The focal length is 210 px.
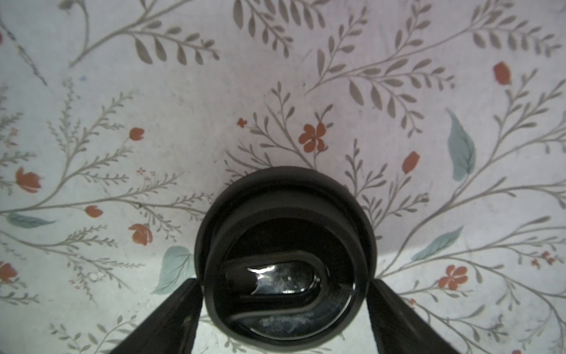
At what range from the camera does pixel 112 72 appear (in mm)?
89

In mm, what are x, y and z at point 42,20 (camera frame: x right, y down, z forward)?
(-98, -60, 84)

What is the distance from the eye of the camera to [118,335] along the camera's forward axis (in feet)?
0.401

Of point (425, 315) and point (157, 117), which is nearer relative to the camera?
point (157, 117)

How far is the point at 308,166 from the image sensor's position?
99mm

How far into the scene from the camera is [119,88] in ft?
0.296

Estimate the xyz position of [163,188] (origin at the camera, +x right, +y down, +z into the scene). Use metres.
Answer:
(-0.058, 0.005, 0.101)

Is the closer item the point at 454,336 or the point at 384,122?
the point at 384,122

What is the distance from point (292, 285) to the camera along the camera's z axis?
0.099 metres

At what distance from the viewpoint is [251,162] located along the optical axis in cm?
9.8

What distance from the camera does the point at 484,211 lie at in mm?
105

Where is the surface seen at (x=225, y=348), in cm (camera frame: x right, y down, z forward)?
(-3.5, 9.6, 12.5)

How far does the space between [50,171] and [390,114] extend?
0.532 feet

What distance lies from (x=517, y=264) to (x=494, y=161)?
60 mm

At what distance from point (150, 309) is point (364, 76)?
0.523 ft

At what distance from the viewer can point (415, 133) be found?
0.313 ft

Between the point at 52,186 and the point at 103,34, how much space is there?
2.85 inches

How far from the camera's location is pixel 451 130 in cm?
9.5

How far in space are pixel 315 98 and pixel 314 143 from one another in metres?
0.019

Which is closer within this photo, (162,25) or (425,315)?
(162,25)

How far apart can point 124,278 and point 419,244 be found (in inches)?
6.29
